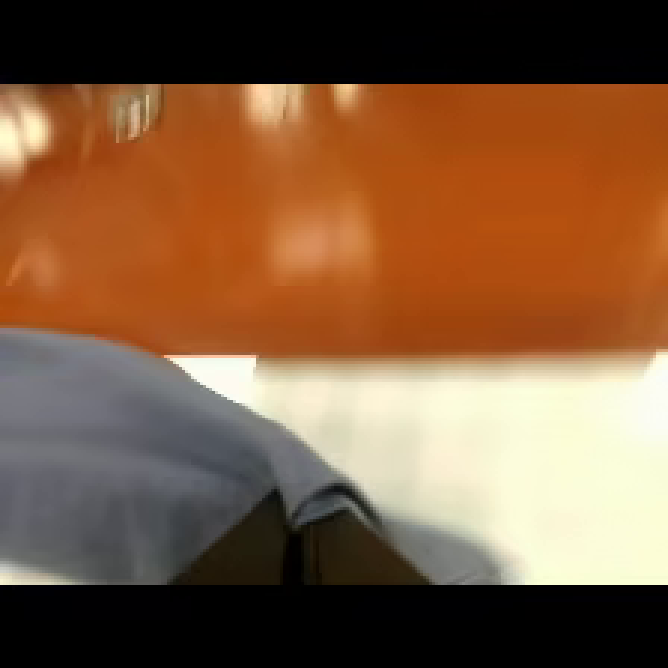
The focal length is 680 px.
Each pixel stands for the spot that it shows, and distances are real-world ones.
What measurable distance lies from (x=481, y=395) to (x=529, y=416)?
0.172ft

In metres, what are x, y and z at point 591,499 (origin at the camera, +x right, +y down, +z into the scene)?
(0.274, 0.117, 0.621)

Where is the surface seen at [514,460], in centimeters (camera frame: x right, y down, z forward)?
(21.6, 8.6, 65.9)

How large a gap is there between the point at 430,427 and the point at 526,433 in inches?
3.63

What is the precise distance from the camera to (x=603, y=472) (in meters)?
0.627

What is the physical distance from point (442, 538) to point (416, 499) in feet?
0.158

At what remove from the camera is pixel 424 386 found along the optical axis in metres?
0.727

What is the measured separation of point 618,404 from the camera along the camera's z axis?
0.657 meters

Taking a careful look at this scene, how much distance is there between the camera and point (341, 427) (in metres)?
0.729

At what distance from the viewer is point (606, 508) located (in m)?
0.614

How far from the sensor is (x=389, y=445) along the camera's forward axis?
703 millimetres

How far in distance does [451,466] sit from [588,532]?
0.134 meters

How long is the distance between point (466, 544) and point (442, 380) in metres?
0.179

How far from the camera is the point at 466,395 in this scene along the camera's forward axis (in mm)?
709

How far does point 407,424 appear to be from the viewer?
0.709 meters

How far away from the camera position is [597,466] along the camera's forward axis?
2.068 feet

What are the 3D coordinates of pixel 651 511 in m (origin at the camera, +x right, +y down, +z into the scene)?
(0.316, 0.123, 0.599)

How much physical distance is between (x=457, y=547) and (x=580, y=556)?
10.4 centimetres
